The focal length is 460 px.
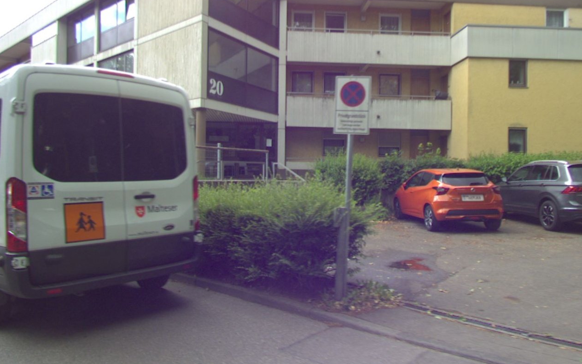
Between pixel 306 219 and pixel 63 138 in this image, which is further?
pixel 306 219

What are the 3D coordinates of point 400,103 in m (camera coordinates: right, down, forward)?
(4.72, -3.30, 19.61)

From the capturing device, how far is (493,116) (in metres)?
18.3

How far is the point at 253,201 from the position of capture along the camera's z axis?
18.1ft

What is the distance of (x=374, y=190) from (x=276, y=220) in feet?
28.4

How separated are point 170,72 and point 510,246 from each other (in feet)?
24.0

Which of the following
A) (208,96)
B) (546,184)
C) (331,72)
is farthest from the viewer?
(331,72)

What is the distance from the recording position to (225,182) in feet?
15.3

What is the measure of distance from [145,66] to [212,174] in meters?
1.14

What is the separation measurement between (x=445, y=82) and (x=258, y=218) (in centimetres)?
1783

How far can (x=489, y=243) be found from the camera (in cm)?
913

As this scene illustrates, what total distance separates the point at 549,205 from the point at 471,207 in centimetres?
200

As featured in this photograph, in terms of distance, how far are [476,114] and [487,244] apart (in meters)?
10.6

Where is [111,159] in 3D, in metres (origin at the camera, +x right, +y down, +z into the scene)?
(-1.47, -0.19, 3.80)

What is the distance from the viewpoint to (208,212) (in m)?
4.43

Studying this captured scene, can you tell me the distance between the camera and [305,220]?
491 centimetres

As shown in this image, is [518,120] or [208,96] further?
[518,120]

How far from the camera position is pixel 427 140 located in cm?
2132

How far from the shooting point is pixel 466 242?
367 inches

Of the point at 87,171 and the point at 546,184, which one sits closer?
the point at 87,171

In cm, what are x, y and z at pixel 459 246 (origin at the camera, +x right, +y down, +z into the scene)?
(325, 121, 888)

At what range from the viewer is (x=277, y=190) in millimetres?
5608

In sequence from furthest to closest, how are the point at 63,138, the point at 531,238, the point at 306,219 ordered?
1. the point at 531,238
2. the point at 306,219
3. the point at 63,138
